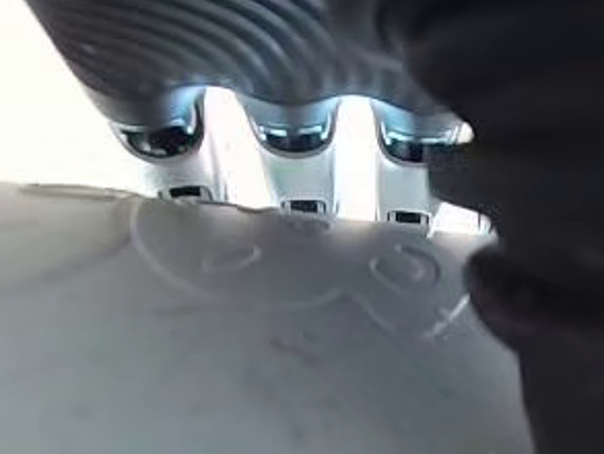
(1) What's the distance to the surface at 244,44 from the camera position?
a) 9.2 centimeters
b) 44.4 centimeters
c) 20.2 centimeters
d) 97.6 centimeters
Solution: a
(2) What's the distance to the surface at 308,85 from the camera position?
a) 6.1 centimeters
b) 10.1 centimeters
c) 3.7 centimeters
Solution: b
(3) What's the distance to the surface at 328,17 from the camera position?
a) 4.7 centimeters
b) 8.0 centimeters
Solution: b
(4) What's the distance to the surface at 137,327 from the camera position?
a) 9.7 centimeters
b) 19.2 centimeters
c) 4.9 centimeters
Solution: a
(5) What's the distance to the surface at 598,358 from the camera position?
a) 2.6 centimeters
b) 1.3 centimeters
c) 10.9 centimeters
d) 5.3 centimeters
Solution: d
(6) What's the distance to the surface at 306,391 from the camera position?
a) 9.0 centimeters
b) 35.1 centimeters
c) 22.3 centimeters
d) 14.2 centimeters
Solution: a
